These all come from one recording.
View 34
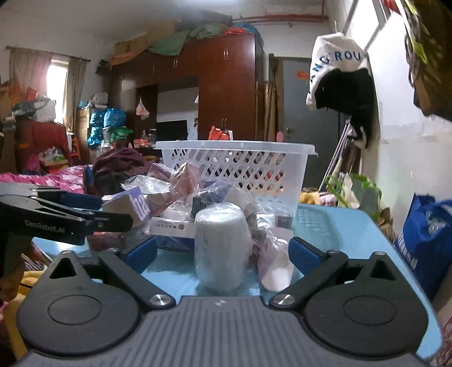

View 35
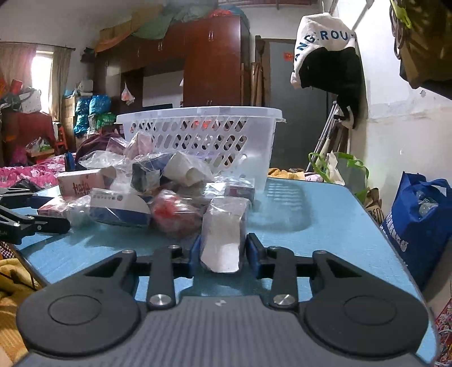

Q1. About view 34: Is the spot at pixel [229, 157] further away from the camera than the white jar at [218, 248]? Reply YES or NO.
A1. YES

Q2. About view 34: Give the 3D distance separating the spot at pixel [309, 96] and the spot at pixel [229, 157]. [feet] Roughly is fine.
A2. 4 feet or so.

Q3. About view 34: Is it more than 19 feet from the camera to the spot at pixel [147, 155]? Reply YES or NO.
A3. NO

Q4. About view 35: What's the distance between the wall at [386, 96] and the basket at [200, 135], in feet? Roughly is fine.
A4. 3 feet or so.

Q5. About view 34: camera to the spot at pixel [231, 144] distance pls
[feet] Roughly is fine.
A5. I'd say 1 foot.

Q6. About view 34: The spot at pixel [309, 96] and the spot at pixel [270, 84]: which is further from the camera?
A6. I think the spot at pixel [270, 84].

